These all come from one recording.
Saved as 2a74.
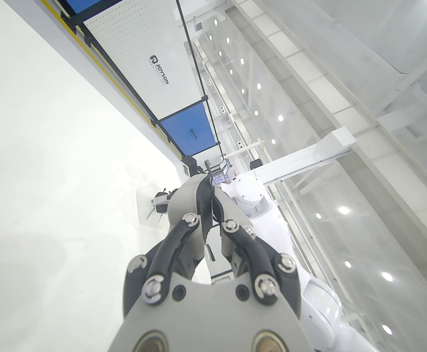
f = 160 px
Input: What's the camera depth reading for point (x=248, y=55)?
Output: 4.27 metres
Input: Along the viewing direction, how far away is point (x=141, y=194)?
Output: 0.40 metres
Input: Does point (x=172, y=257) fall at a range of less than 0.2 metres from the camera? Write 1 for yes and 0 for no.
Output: 1
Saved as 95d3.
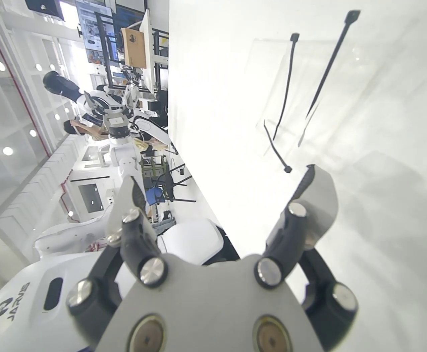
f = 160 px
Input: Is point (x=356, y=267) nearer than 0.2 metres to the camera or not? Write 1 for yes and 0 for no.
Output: 1
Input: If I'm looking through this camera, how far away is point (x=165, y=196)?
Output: 2.43 metres
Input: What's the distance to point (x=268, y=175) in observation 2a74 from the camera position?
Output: 3.00 metres
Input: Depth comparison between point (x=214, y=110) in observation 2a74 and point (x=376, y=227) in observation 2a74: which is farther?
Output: point (x=214, y=110) in observation 2a74
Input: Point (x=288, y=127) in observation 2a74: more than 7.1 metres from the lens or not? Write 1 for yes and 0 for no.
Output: 0
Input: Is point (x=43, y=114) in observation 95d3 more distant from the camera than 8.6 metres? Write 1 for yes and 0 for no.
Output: 0
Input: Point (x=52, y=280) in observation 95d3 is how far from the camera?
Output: 0.38 metres
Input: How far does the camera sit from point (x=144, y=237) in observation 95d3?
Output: 0.08 metres
